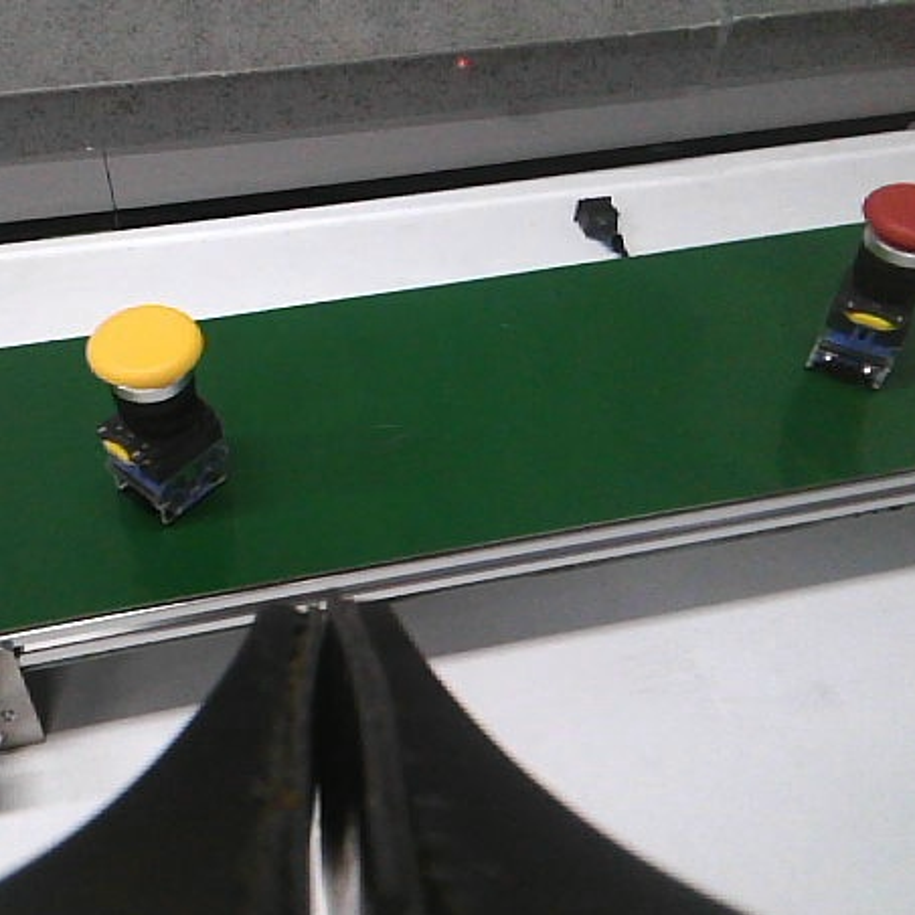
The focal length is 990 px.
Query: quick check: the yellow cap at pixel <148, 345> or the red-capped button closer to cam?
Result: Of the yellow cap at pixel <148, 345> and the red-capped button, the lower depth value goes to the yellow cap.
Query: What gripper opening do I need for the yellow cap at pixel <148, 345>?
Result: The estimated width of the yellow cap at pixel <148, 345> is 3.7 centimeters.
